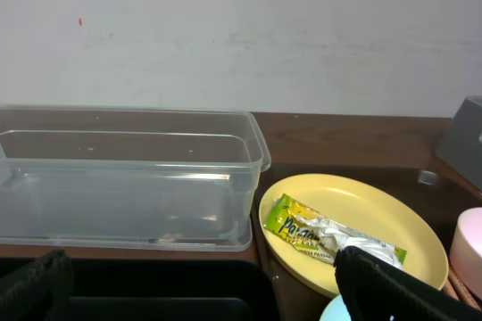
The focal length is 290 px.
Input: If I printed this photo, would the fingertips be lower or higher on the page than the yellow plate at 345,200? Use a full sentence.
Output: In the photo, the fingertips appear lower than the yellow plate at 345,200.
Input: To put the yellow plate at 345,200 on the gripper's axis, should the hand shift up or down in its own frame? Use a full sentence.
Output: In the gripper frame, pointing straight at the yellow plate at 345,200 requires the gripper to move down.
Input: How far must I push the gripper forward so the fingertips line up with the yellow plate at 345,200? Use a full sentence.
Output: The yellow plate at 345,200 lies ahead of the gripper tips, along the gripper axis, by 9.4 in.
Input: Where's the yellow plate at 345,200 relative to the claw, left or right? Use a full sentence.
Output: To grasp the yellow plate at 345,200, the jaws have to slide right.
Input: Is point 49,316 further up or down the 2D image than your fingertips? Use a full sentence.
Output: In the 2D image, point 49,316 appears further down.
